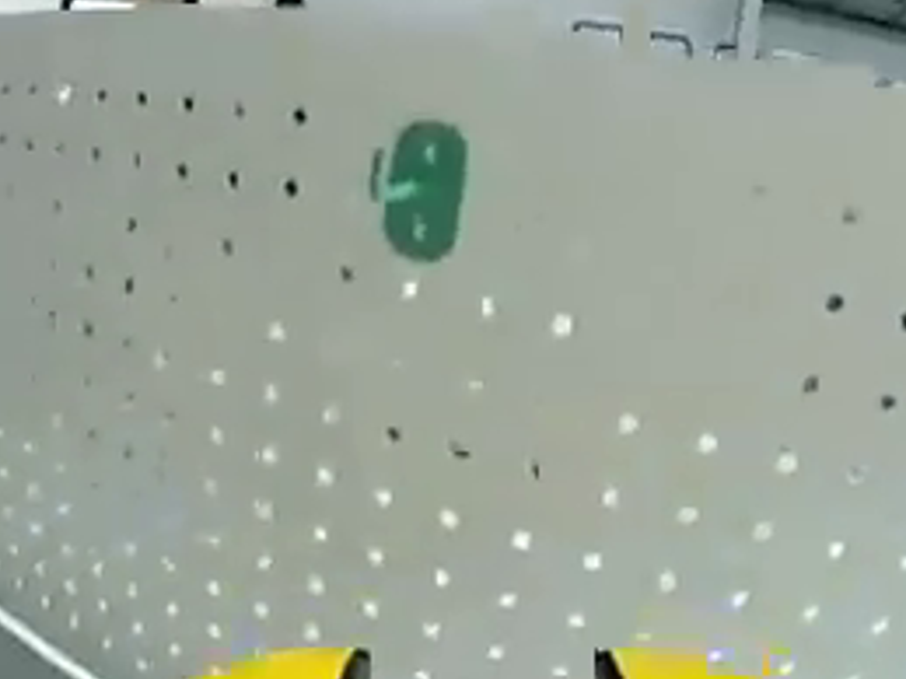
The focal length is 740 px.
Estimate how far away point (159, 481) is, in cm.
29.5
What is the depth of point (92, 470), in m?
0.311
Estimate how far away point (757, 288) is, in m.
0.204
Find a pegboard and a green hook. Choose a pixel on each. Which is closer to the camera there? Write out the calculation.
Pegboard: pixel (778, 425), depth ≈ 20.8 cm
Green hook: pixel (421, 190), depth ≈ 23.3 cm
Depths: 20.8 < 23.3
Closer: pegboard
